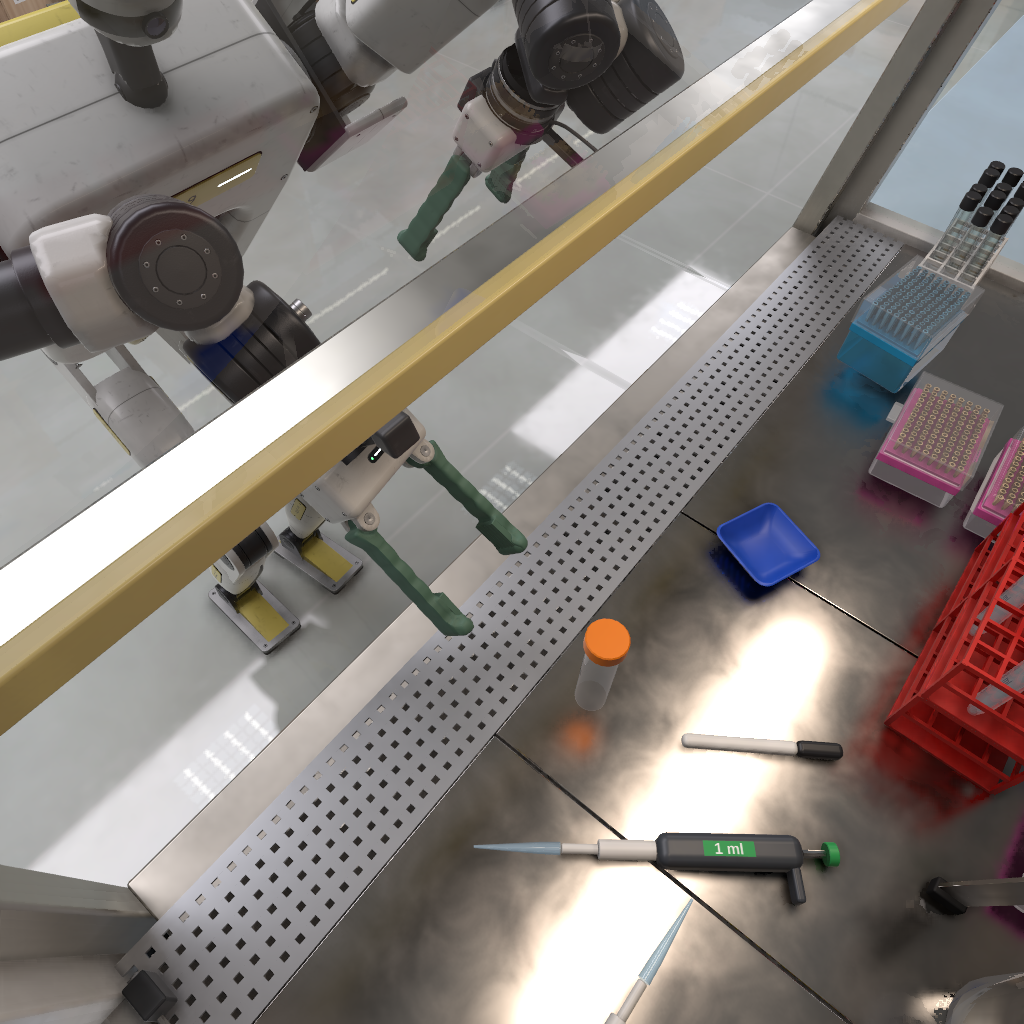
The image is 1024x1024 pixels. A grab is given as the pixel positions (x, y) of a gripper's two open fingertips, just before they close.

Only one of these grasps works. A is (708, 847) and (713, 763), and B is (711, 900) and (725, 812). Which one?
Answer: B

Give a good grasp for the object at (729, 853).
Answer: [[636, 878], [639, 827]]

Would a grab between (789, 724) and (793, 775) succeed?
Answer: Yes

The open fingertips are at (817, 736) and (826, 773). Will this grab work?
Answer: No

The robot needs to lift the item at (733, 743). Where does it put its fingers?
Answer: [[757, 731], [761, 768]]

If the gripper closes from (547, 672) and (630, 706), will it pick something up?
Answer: No

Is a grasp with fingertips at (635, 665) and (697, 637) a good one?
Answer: No

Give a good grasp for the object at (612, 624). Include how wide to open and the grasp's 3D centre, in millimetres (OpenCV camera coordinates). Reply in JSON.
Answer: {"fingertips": [[569, 644], [636, 667]], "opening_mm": 56, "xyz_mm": [73, 116, 606]}

